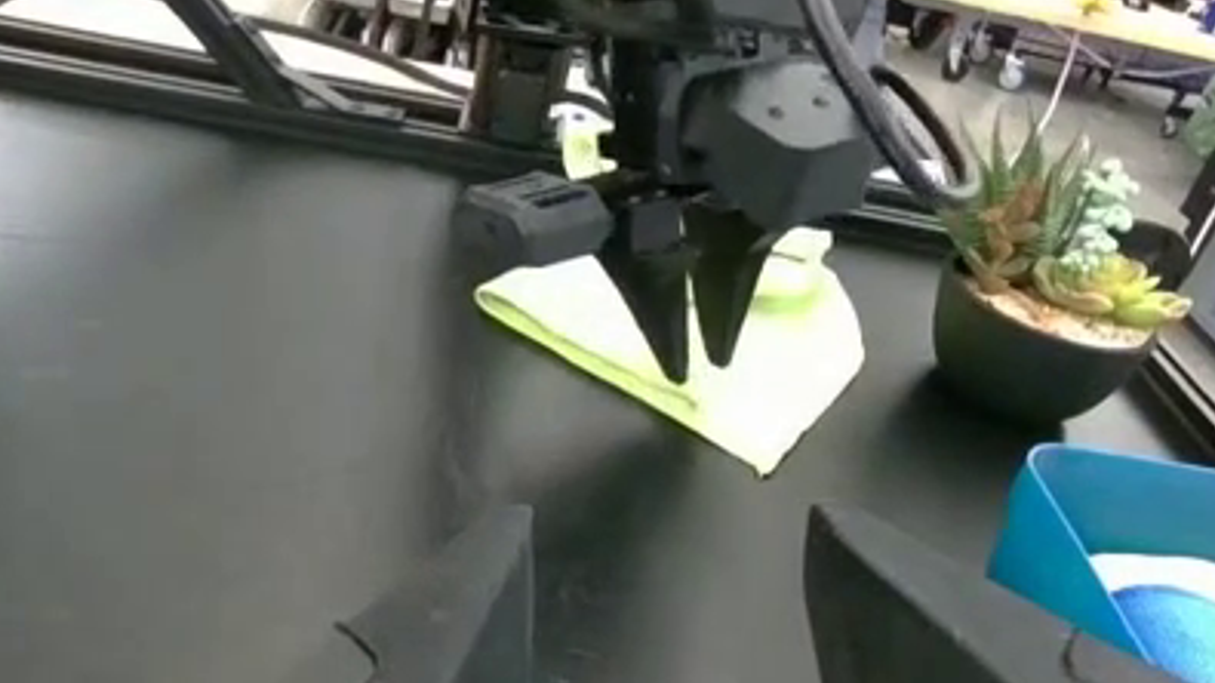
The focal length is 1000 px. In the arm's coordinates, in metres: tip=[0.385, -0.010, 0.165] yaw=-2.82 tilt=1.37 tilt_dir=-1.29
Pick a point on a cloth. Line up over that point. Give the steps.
Cloth: pixel (745, 404)
Going straight down, the gripper lands: below the image
Offset right in the image ≈ 0.097 m
Offset up in the image ≈ 0.287 m
Image right, in the arm's axes = (cos(yaw), sin(yaw)) = (cos(-2.82), sin(-2.82)) = (-0.949, -0.316)
Image up, in the arm's axes = (-sin(yaw), cos(yaw)) = (0.316, -0.949)
Move = offset right × image right + offset up × image up = 0.097 × (-0.949, -0.316) + 0.287 × (0.316, -0.949) = (-0.001, -0.303) m
Goal = tip + move = (0.385, -0.010) + (-0.001, -0.303) = (0.384, -0.313) m
Distance to move = √((-0.001)² + (-0.303)²) = 0.303 m
Lined up already (within 0.02 m)? 0.303 ≥ 0.02, so no
